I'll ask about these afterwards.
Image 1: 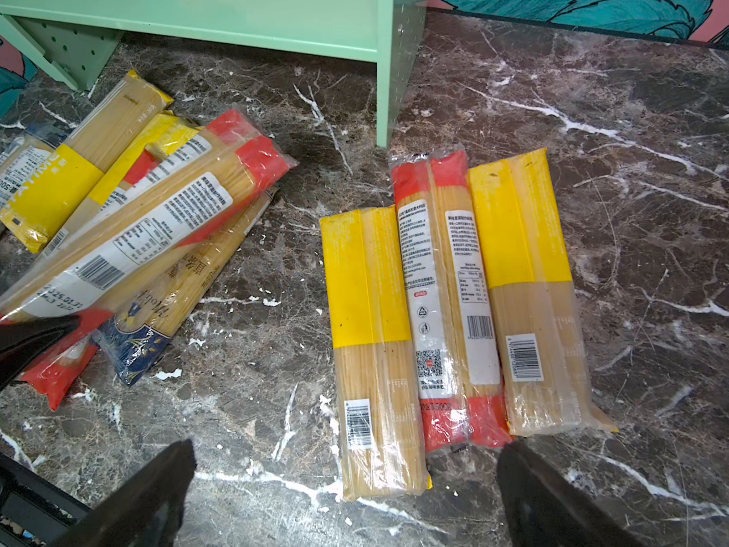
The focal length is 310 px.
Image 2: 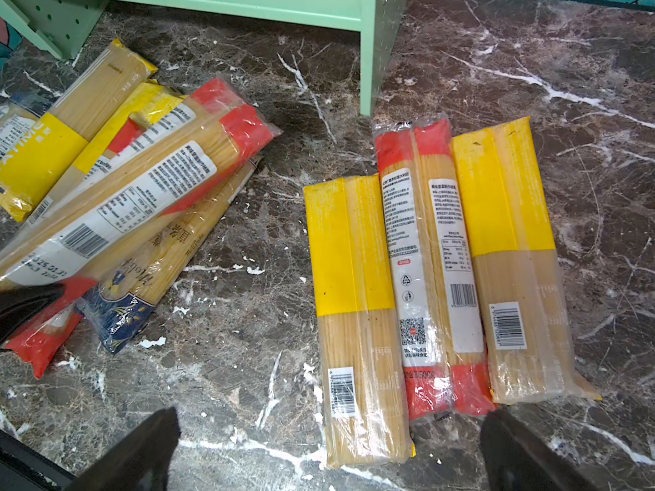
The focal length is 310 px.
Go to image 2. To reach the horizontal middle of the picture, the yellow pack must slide left.
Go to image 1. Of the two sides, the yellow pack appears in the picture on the right.
